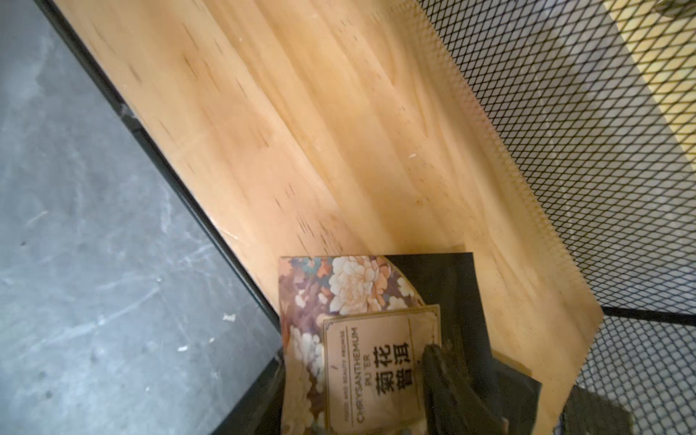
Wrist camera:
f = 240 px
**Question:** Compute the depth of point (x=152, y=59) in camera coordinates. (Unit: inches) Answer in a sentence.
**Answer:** In camera coordinates, point (x=152, y=59) has a depth of 3.5 in.

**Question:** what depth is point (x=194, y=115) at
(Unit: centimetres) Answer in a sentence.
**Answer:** Point (x=194, y=115) lies at roughly 9.2 cm from the camera.

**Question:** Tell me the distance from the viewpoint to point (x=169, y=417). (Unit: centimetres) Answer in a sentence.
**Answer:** In camera coordinates, point (x=169, y=417) has a depth of 8.3 cm.

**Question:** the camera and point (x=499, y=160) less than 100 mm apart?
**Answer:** No.

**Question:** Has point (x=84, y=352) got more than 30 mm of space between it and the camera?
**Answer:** Yes.

